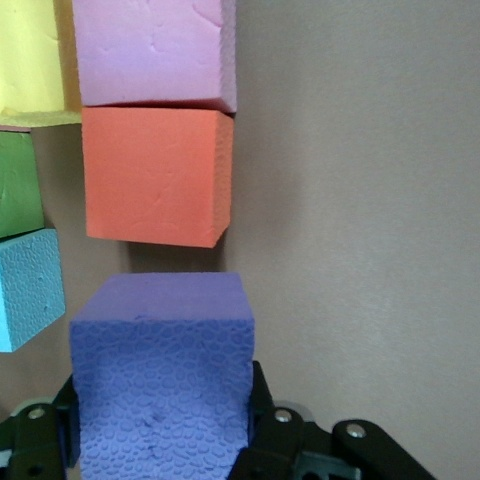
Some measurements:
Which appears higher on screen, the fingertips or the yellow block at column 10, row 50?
The yellow block at column 10, row 50 is higher in the picture.

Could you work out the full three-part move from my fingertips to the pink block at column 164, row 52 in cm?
The three-part move needed to put the fingertips on the pink block at column 164, row 52 is 0.2 cm to the left, 14.1 cm up and 0.6 cm forward.

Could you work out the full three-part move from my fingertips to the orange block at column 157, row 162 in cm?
The three-part move needed to put the fingertips on the orange block at column 157, row 162 is 0.6 cm to the left, 9.7 cm up and 1.3 cm forward.

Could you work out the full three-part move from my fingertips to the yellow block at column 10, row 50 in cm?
The three-part move needed to put the fingertips on the yellow block at column 10, row 50 is 7.2 cm to the left, 14.8 cm up and 2.1 cm forward.

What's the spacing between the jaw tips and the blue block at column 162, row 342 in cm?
The distance separating the blue block at column 162, row 342 from the fingertips is 5.2 cm.

